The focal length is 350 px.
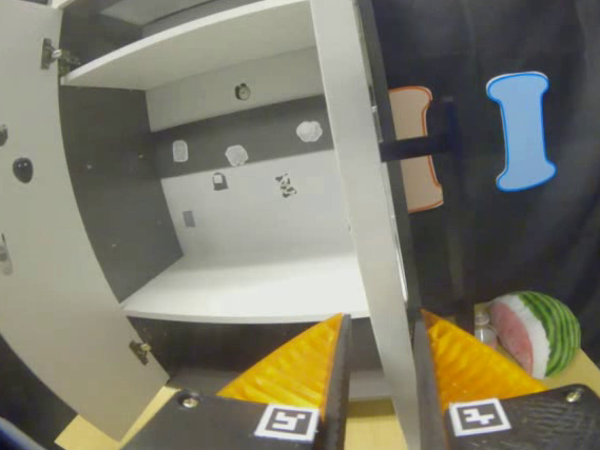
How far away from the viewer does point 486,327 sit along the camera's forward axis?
53.4 cm

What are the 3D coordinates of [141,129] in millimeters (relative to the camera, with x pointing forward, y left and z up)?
(652, 351, 213)

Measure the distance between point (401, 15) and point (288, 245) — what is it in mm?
562

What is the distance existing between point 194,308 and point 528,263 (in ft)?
2.26

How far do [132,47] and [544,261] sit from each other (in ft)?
3.03

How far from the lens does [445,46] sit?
0.49m

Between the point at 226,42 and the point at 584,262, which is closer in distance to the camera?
the point at 226,42

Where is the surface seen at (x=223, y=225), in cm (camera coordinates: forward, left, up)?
(72.1, 16.6, -0.3)

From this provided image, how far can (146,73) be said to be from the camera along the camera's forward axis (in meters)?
0.52

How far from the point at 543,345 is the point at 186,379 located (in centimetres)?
66.5

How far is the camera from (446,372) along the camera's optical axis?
96 millimetres

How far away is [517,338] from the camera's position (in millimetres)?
545

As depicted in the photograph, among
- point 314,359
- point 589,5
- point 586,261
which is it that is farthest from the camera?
point 586,261

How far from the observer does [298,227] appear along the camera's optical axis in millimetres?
685

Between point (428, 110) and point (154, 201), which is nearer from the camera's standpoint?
point (428, 110)

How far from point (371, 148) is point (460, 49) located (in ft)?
1.84

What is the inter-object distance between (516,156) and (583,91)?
0.729 feet

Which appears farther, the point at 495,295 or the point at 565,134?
the point at 495,295

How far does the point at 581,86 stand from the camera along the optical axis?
0.44 metres

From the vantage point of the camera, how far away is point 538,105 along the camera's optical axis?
49.4cm

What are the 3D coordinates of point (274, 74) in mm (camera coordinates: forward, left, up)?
(579, 59, 314)

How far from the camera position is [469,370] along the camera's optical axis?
0.09 m

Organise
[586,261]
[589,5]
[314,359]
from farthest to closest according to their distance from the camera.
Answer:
[586,261] → [589,5] → [314,359]
